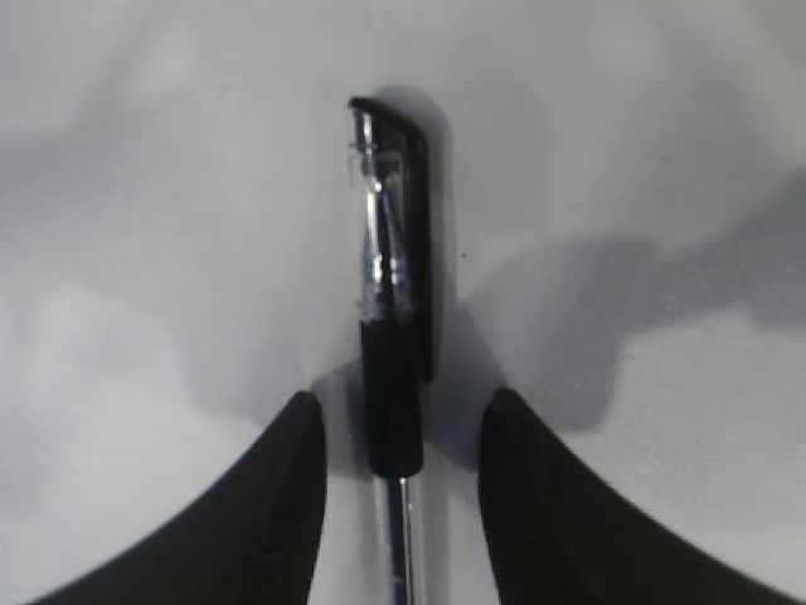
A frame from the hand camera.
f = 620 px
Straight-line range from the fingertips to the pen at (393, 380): 1.2 cm.
